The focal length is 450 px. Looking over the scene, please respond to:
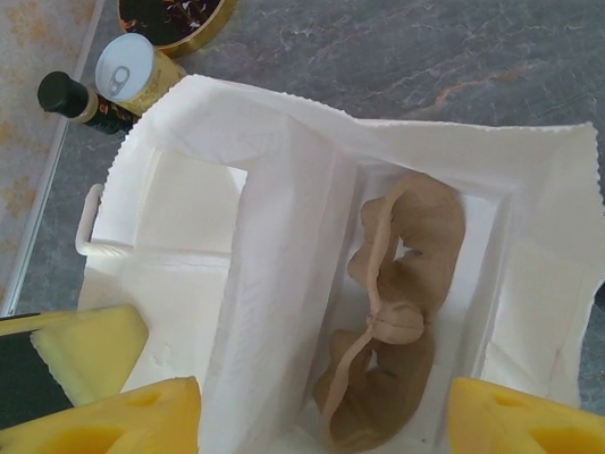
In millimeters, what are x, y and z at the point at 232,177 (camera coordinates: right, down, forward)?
(-29, -21, 188)

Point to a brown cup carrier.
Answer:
[404, 304]

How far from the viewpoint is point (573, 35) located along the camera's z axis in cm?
37.8

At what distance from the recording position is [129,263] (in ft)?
0.522

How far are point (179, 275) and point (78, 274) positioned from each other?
0.413 meters

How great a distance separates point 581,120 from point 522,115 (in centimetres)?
4.7

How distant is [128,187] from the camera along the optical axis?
15.5 centimetres

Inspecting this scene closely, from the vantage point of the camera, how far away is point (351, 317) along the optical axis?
357 millimetres

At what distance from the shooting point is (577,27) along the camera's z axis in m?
0.377

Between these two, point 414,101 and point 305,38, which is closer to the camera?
point 414,101

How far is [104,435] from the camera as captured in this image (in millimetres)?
72

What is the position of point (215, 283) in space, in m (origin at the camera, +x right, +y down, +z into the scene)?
(-0.036, 0.023, 0.187)

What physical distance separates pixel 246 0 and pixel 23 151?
36.5 centimetres

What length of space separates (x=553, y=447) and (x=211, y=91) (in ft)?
0.460

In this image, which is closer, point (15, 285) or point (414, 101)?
point (414, 101)

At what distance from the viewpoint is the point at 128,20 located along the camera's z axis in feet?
1.764

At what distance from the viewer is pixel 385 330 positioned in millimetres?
287

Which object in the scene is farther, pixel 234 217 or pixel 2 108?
pixel 2 108
